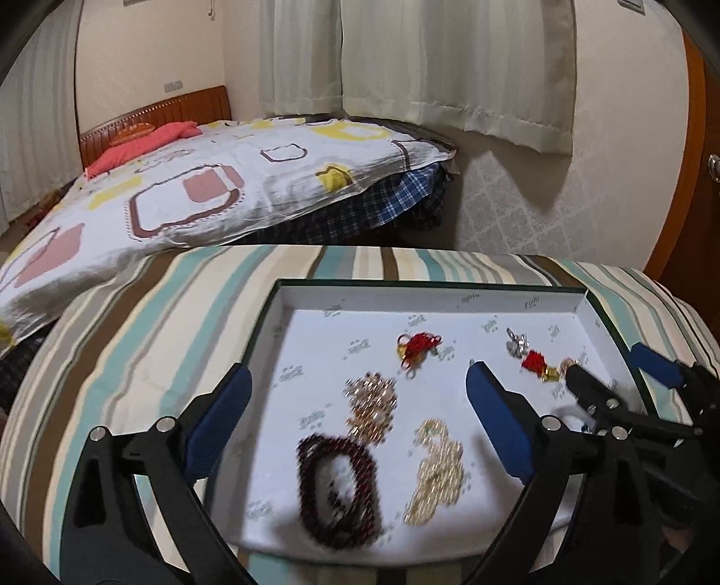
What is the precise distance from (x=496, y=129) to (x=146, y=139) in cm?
202.0

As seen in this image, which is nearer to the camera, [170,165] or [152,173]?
[152,173]

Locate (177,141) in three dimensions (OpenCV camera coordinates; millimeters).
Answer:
(-1175, -962, 1314)

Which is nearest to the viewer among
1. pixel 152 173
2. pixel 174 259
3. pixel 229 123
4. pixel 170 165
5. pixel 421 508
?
pixel 421 508

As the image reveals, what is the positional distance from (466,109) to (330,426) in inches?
34.08

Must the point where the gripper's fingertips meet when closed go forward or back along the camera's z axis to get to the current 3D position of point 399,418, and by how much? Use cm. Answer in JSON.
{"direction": "forward", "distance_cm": 4.7}

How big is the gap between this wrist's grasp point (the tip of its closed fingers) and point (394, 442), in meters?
0.077

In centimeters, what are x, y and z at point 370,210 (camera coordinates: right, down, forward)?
(2.7, -21.0, 71.2)

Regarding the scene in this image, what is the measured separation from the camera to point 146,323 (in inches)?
9.36

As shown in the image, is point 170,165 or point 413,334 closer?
point 413,334

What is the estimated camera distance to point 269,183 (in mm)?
543

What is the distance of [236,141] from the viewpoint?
2.603ft

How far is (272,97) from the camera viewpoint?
117.6cm

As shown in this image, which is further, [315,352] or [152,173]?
[152,173]

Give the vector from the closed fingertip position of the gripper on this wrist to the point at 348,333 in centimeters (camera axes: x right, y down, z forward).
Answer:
(-1.0, 0.2, 10.7)

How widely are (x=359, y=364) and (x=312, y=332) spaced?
5.3cm

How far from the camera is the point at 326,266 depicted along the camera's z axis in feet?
1.048

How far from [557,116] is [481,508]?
78.4cm

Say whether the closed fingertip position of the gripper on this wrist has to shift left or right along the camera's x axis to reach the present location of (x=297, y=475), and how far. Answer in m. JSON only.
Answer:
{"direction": "left", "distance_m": 0.039}

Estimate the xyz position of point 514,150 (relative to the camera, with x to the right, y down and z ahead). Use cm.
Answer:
(45.8, -41.6, 65.1)

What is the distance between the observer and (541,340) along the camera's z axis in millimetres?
225

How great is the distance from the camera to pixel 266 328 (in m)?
0.215

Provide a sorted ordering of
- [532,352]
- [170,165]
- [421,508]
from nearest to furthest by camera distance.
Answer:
[421,508], [532,352], [170,165]

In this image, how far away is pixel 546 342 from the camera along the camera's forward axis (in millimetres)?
223

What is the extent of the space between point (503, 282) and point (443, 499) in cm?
23.4

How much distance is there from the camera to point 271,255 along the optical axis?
0.359m

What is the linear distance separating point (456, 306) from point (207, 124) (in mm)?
2441
